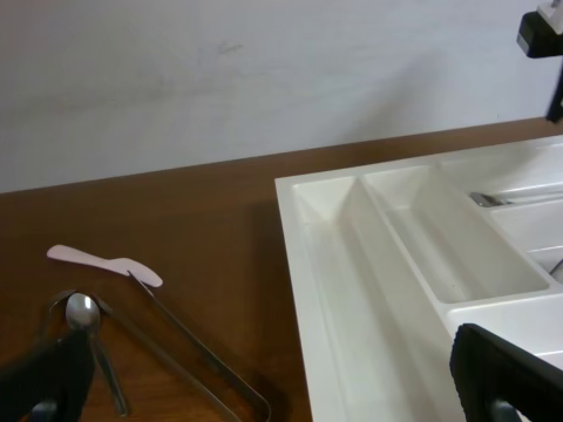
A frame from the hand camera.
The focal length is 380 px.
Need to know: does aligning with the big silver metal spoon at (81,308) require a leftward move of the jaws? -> yep
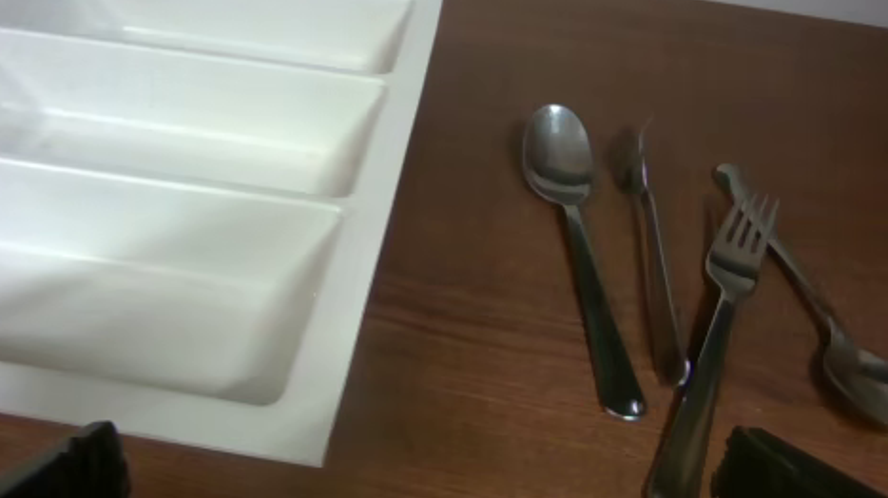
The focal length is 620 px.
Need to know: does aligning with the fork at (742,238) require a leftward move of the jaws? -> nope
